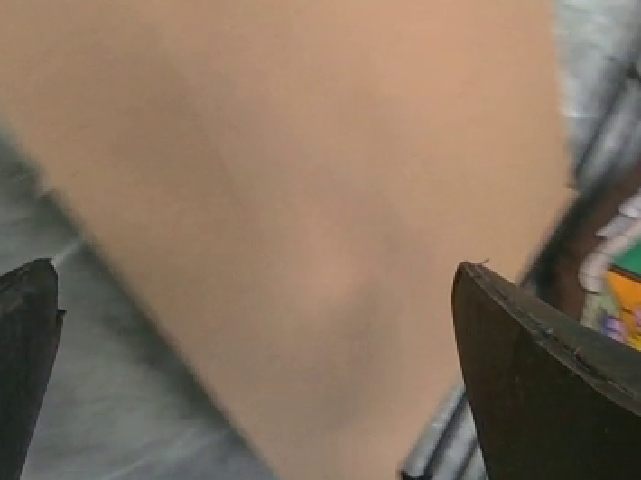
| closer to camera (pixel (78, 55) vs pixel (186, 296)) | Pixel (78, 55) |
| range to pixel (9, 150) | 0.179 m |
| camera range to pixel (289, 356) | 0.186 m |
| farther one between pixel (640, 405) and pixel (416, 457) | Pixel (416, 457) |
